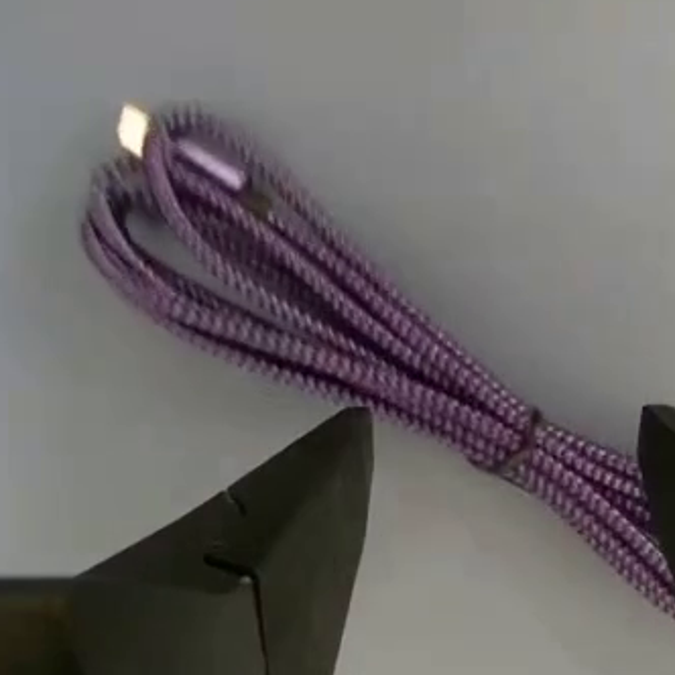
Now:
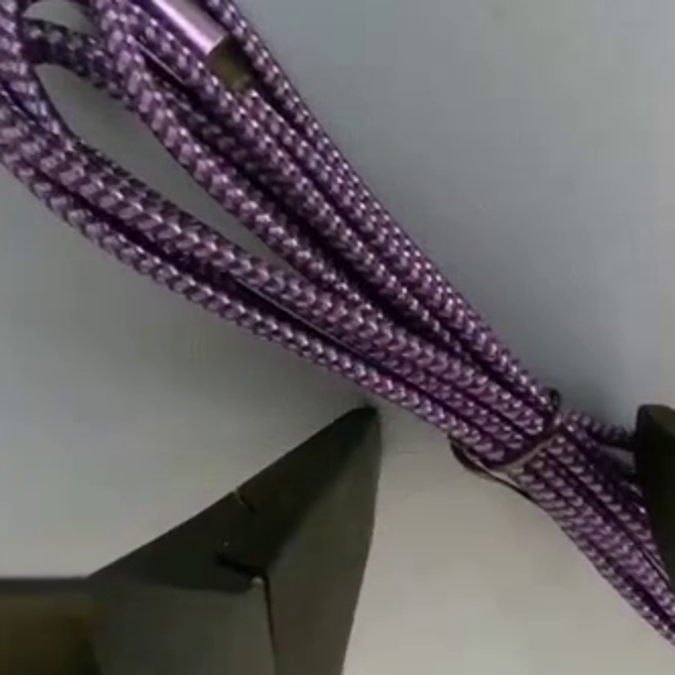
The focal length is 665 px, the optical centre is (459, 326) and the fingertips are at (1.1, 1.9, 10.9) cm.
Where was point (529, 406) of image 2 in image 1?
[508, 426]
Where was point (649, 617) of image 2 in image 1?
[647, 595]
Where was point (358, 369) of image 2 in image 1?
[368, 403]
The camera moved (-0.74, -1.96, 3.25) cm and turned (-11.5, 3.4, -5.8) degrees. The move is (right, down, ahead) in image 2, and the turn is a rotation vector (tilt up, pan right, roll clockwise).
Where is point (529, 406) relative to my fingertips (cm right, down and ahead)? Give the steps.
In image 1: (508, 426)
Lens distortion: small
Corrected for the turn = (508, 426) rotated by (11.5, -3.4, 5.8) degrees = (465, 294)
Parallax in y = 294 - 406 = -112 px
Pixels from centre = 294 - 326 = -32 px
Depth = (focal length * move down - pixels from centre * move ahead) / parallax = (665 * (-1.96) - (-32) * 3.25) / (-112) = (-1303.4 - (-104)) / (-112) = -1199.4 / (-112) = 10.7 cm
Right of the camera = (x - centre x) * depth / focal length = (529 - 459) * 10.7 / 665 = 1.1 cm
Down from the camera = (y - centre y) * depth / focal length = (406 - 326) * 10.7 / 665 = 1.3 cm
From the fingertips = (right, down, depth) - fingertips = (1.1, 1.3, 10.7) - (1.1, 1.9, 10.9) = (0.0, -0.6, -0.2) cm
Between the fingers? yes
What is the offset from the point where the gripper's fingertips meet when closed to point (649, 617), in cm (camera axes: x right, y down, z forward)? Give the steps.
In image 1: (647, 595)
Lens distortion: small
Corrected for the turn = (647, 595) rotated by (11.5, -3.4, 5.8) degrees = (576, 461)
Parallax in y = 461 - 617 = -156 px
Pixels from centre = 461 - 326 = 135 px
Depth = (focal length * move down - pixels from centre * move ahead) / parallax = (665 * (-1.96) - 135 * 3.25) / (-156) = (-1303.4 - 438.75) / (-156) = -1742.15 / (-156) = 11.2 cm
Right of the camera = (x - centre x) * depth / focal length = (649 - 459) * 11.2 / 665 = 3.2 cm
Down from the camera = (y - centre y) * depth / focal length = (617 - 326) * 11.2 / 665 = 4.9 cm
From the fingertips = (right, down, depth) - fingertips = (3.2, 4.9, 11.2) - (1.1, 1.9, 10.9) = (2.1, 3.0, 0.3) cm
Between the fingers? no
